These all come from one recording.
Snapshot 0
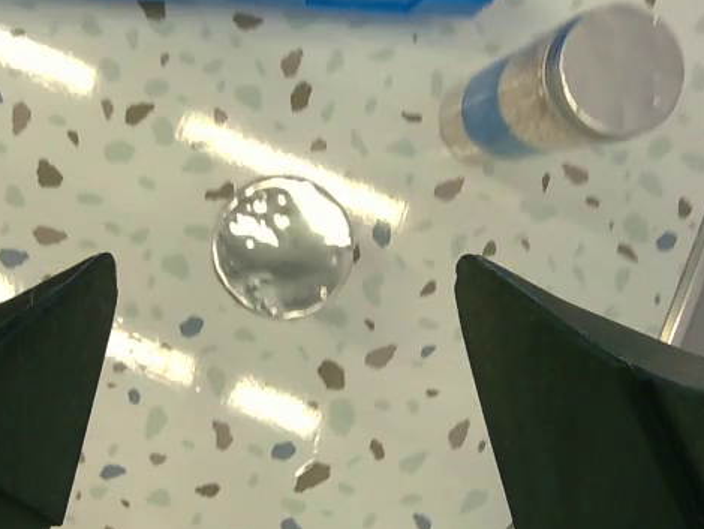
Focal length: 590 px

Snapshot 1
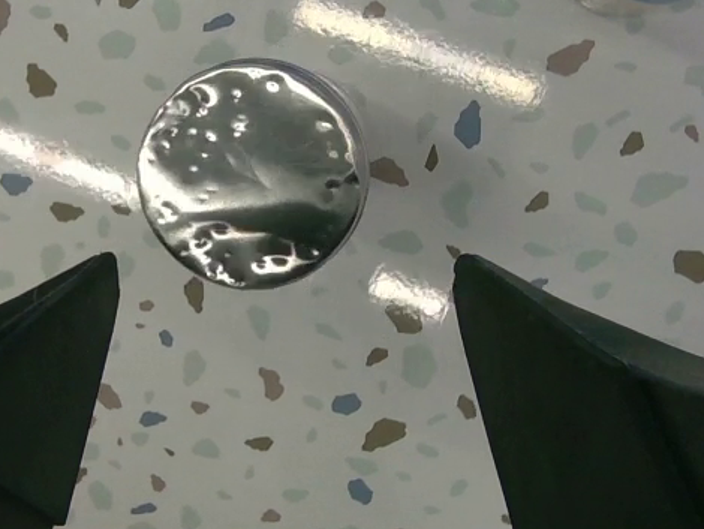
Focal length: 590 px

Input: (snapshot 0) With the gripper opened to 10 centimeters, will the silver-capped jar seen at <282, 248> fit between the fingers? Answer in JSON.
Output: {"value": true}
